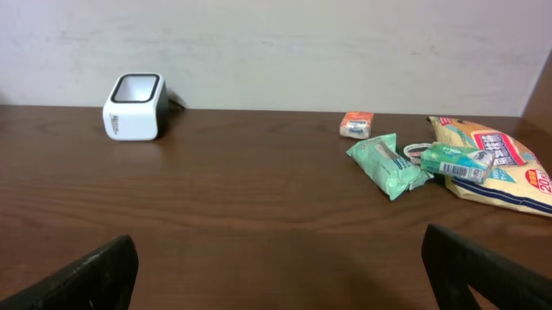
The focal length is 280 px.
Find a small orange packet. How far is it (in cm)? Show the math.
Pixel: (355, 125)
Opposite edges: (340, 122), (371, 126)
Size in the image = sqrt((371 - 340)^2 + (126 - 122)^2) = 31 px
Actual size ≈ 5.5 cm
Distance = focal length * actual size / size in the image = 280 * 5.5 / 31 = 49.7 cm
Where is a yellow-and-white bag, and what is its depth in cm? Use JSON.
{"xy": [505, 164], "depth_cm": 37.6}
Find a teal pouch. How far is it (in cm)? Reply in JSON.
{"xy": [389, 165], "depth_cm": 37.6}
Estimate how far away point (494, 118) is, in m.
0.603
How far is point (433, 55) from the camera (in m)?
0.553
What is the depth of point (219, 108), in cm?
61.5
